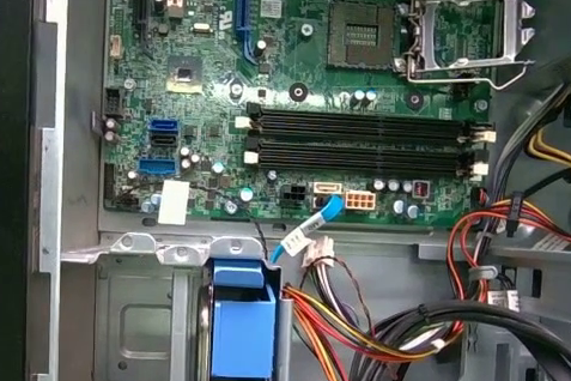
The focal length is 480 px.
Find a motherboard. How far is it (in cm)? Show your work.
Location: (257, 89)
Endpoints: (105, 79), (490, 94)
Size in the image = √((490 − 105)² + (94 − 79)²) = 385 px
Real size ≈ 24.2 cm
Distance from the camera = focal length × real size ÷ size in the image = 480 × 24.2 ÷ 385 = 30.2 cm
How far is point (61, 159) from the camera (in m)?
0.145
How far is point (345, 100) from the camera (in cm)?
29.6
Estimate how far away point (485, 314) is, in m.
0.243
